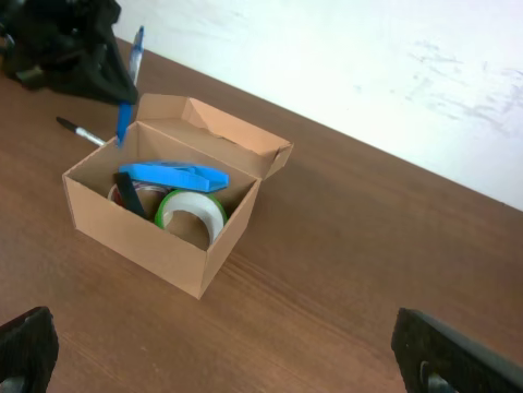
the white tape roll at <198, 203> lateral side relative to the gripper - Left
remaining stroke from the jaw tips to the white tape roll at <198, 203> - 34 centimeters
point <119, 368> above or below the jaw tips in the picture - Below
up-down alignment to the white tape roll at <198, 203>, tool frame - Down by 13 centimeters
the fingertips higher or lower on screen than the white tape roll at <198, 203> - Lower
